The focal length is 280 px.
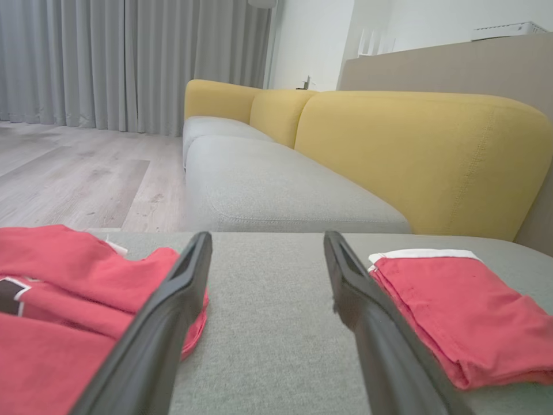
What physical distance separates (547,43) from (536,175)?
0.406m

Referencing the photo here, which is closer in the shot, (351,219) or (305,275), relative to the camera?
(305,275)

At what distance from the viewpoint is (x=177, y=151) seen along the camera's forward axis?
2633 millimetres

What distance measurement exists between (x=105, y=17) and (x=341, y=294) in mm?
3848

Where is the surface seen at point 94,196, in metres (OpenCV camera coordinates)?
(-0.932, -0.058, 1.399)

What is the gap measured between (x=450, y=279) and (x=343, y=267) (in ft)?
0.859

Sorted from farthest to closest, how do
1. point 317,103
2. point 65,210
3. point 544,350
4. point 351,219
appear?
point 317,103
point 65,210
point 351,219
point 544,350

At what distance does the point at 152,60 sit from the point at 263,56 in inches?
50.64

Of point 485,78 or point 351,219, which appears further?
point 485,78

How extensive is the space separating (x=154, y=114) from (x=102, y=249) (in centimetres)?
353.1

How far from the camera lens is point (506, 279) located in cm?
41.7

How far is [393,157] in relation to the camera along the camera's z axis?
91.8cm

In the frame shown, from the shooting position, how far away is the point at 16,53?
2697 mm

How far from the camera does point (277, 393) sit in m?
0.193

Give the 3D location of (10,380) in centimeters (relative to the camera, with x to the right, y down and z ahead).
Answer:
(-13.5, 8.8, 12.7)

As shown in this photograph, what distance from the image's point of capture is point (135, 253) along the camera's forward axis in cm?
33.3

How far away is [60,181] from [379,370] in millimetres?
1898

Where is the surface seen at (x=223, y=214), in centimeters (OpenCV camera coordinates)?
(-11.5, 1.5, 61.0)

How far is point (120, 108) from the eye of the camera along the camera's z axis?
317.6cm

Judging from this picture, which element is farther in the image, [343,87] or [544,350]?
[343,87]

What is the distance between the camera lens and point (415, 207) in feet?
2.670

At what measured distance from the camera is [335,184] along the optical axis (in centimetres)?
87.4

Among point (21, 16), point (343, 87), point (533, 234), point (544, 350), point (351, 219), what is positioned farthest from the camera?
point (21, 16)
